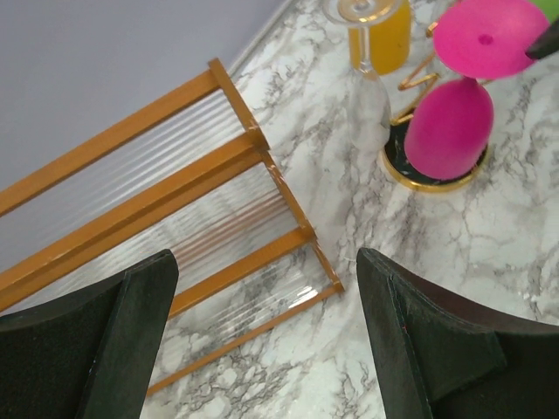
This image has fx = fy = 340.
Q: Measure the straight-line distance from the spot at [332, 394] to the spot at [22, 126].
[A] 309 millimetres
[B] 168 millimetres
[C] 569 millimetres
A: [C]
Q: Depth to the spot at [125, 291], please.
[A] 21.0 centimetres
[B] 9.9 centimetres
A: [B]
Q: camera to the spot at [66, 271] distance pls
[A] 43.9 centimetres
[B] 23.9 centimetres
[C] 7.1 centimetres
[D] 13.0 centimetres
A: [A]
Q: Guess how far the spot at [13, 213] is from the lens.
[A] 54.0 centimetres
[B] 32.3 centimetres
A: [B]
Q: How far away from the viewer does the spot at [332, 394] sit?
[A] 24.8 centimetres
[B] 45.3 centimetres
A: [B]
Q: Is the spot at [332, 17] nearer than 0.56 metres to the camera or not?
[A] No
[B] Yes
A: [B]
